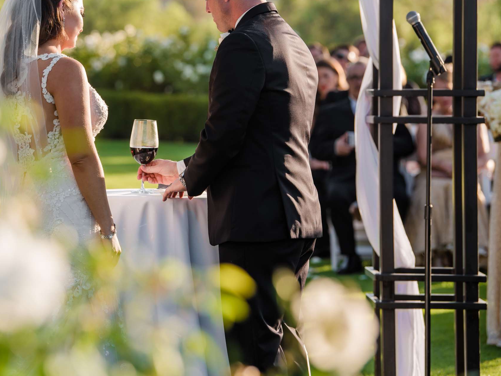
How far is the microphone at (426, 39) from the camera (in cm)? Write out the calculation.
Edges: (410, 11), (442, 73)
Real size parallel to the image plane: about 30.4 cm
Size in the image = sqrt((442 - 410)^2 + (73 - 11)^2) = 70 px
Focal length: about 1410 px
Depth = focal length * real size / size in the image = 1410 * 30.4 / 70 = 612.3 cm
